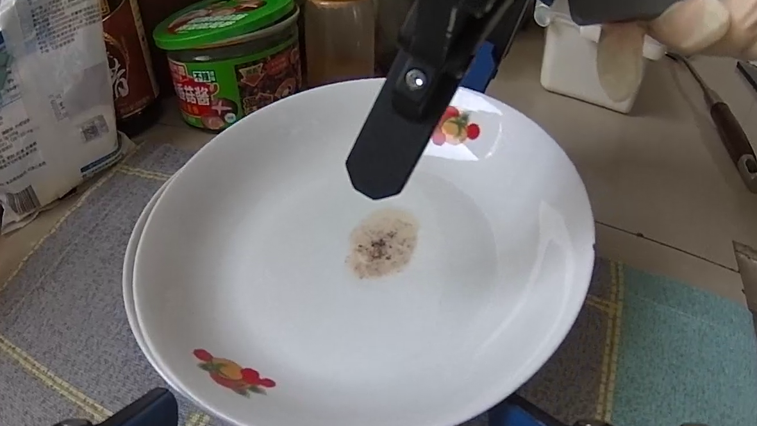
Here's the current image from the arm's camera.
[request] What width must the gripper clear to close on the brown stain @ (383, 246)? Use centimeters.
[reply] It measures about 2.7 centimeters.
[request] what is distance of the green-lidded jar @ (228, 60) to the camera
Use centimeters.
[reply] It's 27.7 centimeters away.
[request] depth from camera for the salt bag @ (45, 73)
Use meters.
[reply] Maybe 0.237 meters.
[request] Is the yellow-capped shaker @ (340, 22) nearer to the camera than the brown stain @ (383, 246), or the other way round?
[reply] The brown stain is the nearer one.
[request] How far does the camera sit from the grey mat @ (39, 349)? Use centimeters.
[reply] Somewhere near 20.5 centimeters.
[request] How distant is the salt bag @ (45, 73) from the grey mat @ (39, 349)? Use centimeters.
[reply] I get 16.9 centimeters.
